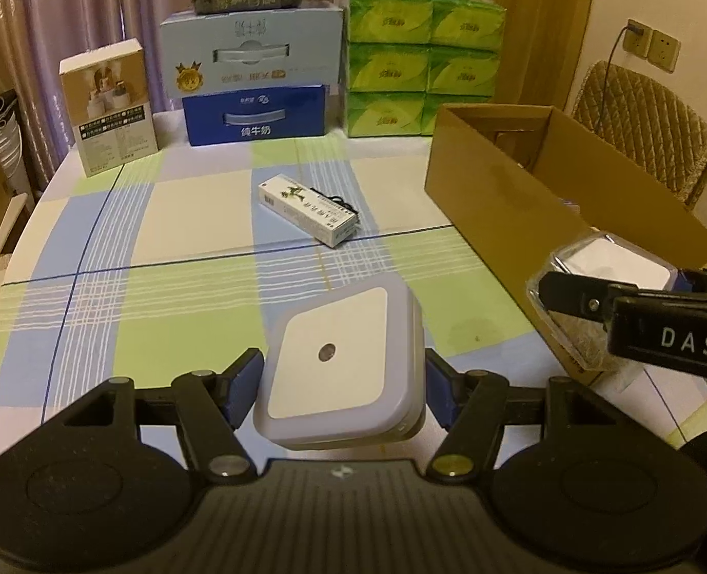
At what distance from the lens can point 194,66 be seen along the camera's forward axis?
0.458 metres

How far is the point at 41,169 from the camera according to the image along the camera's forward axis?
1.183 meters

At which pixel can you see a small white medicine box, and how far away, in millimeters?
(309,208), 423 millimeters

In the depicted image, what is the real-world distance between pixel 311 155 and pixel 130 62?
31.9cm

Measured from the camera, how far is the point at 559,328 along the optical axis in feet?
0.557

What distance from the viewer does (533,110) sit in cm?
45.9

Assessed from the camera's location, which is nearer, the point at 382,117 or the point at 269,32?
the point at 269,32

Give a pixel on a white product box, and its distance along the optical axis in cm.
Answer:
(109,105), 43.4 cm

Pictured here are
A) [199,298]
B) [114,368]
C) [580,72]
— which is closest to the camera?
[114,368]

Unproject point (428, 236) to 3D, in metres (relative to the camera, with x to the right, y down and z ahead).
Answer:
(0.089, -0.059, 0.447)

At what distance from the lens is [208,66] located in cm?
46.5

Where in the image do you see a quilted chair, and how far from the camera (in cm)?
[653,125], 61.8 cm

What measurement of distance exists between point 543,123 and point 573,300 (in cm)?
45.2

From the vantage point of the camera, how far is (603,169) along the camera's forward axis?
1.377 feet

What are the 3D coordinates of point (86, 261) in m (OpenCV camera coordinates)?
(-0.316, -0.026, 0.373)

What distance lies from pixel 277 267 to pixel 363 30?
375mm

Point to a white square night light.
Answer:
(340, 367)

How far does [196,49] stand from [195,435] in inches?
22.00

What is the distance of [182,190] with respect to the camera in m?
0.476

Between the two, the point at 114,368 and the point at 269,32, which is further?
the point at 269,32

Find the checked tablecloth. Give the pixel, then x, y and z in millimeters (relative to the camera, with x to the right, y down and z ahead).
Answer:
[165, 223], at (-232, -77, 429)

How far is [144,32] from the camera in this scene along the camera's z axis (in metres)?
1.041
